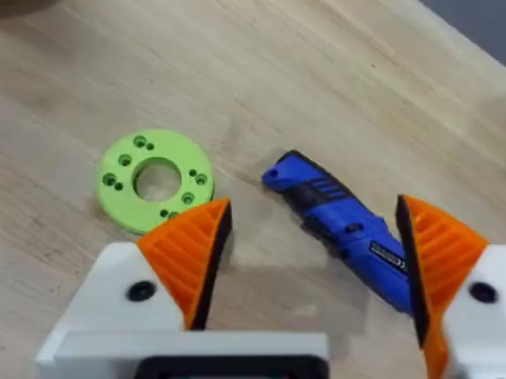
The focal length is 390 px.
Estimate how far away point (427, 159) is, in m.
0.423
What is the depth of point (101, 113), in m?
0.329
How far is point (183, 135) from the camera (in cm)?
34.6
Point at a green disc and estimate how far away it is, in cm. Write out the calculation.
Position in the image: (150, 146)
Opposite edges: (101, 202), (201, 151)
Size in the image = sqrt((201 - 101)^2 + (202 - 151)^2) = 112 px
True size ≈ 8.6 cm
Distance from the camera = focal length * true size / size in the image = 390 * 8.6 / 112 = 29.9 cm
